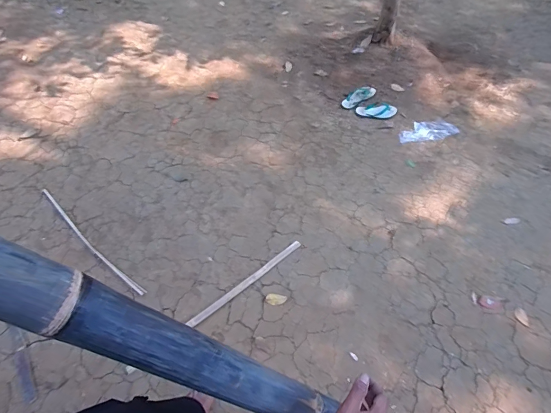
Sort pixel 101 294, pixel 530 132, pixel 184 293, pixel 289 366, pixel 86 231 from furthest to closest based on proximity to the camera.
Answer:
pixel 530 132
pixel 86 231
pixel 184 293
pixel 289 366
pixel 101 294

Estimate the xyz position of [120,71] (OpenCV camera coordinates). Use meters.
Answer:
(-1.118, -0.973, 2.537)

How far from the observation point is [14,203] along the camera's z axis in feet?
6.123

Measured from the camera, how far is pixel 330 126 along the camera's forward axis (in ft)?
7.122

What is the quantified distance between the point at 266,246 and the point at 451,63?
1.954 meters

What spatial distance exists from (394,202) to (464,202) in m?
0.360

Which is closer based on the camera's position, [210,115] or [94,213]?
[94,213]

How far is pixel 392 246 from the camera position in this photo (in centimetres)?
169.4

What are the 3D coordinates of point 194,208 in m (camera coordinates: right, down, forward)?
(-0.422, 0.011, 1.848)

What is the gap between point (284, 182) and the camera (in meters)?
1.940

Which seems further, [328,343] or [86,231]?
[86,231]

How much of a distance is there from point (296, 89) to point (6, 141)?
1.827 meters

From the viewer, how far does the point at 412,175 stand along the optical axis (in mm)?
1940

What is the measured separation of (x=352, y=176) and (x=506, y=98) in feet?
3.990

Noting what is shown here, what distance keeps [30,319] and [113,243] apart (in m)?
1.499

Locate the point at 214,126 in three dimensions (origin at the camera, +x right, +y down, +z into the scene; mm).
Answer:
(-384, -505, 2218)

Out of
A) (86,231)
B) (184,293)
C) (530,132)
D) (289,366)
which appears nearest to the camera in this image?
(289,366)

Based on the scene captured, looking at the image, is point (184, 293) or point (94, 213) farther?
point (94, 213)

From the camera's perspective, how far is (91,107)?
234.3cm

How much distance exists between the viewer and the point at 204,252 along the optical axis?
1703mm

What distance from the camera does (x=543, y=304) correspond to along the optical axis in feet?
5.051

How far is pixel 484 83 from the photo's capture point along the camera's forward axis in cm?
235.4

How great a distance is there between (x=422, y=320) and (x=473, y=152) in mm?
1094
